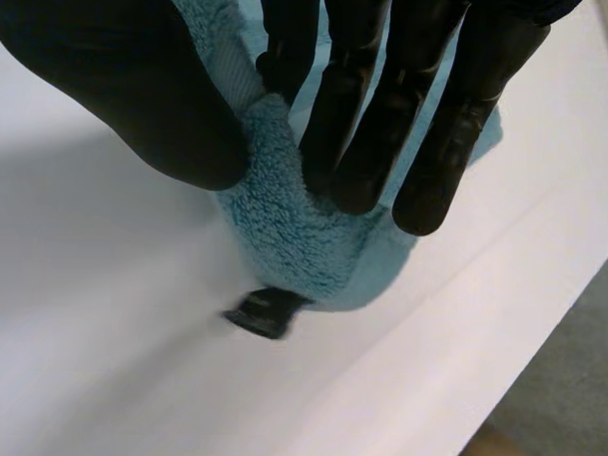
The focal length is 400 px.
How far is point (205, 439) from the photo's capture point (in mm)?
225

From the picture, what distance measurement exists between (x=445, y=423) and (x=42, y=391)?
29.6 cm

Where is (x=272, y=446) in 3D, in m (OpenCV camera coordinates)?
(-0.020, 0.138, 0.247)

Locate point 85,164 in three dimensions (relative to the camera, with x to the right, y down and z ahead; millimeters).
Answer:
(-111, -32, 196)

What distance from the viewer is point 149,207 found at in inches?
8.37

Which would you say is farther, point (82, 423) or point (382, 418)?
point (382, 418)

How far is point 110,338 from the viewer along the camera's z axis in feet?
0.66

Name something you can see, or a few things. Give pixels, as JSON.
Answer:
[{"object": "towel", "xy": [294, 228]}, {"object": "small dark tag", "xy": [264, 311]}]

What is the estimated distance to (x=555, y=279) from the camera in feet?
1.44

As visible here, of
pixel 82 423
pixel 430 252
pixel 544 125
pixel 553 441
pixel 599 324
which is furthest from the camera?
pixel 553 441

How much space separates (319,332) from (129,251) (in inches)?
5.22

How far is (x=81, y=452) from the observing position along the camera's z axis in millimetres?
192

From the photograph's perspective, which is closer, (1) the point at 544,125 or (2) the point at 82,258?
(2) the point at 82,258

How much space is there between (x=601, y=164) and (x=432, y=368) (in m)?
0.42

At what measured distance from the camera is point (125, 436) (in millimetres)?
204

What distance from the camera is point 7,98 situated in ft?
0.59

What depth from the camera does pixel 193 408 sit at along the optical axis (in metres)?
0.22

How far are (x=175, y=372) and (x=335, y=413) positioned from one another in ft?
0.39
